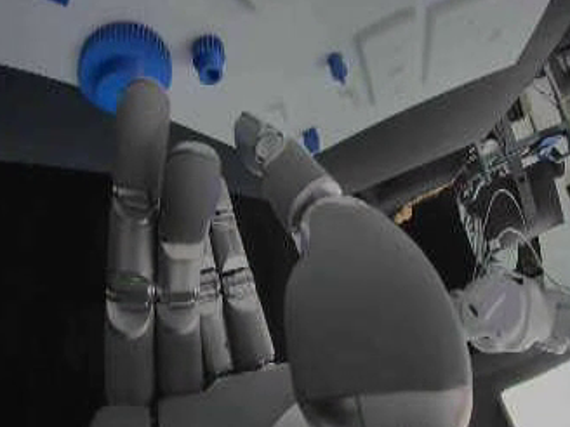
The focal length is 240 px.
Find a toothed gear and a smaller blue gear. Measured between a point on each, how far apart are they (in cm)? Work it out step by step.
Toothed gear: at (124, 59), depth ≈ 10.3 cm
Smaller blue gear: at (209, 56), depth ≈ 12.4 cm
Difference in the image plane ≈ 4.6 cm
Depth difference = 12.4 - 10.3 = 2.1 cm
Total distance = √(difference in the image plane² + depth difference²) = √(4.6² + 2.1²) = 5.1 cm
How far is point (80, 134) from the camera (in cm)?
16.2
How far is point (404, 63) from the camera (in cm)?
18.0
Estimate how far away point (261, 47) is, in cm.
14.8
